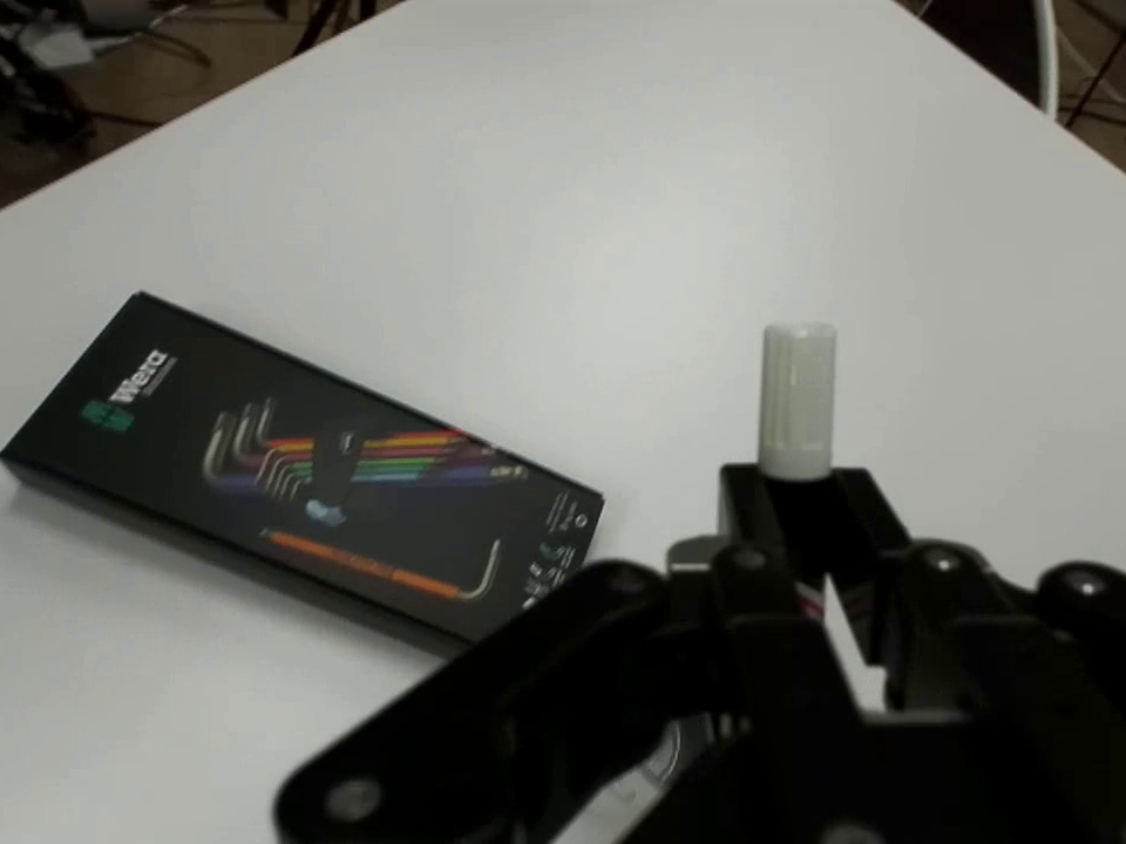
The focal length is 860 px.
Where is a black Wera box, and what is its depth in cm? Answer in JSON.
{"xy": [384, 514], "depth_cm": 39.4}
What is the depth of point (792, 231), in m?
0.61
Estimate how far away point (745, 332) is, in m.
0.56
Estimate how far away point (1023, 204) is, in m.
0.72
